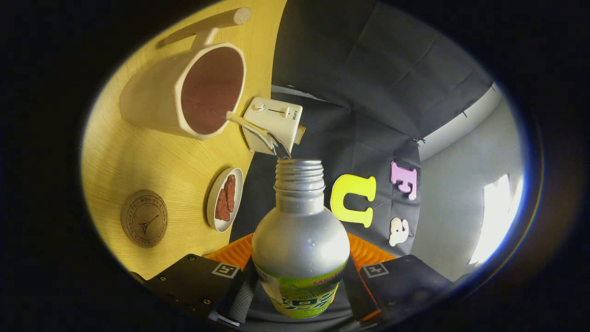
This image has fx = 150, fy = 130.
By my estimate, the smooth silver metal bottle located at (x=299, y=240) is 7.4 centimetres from the camera.
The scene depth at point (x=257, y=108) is 38.7 centimetres.
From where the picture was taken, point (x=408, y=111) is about 87.8 centimetres away.
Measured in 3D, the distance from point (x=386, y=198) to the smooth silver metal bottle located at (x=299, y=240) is 99.3 centimetres.
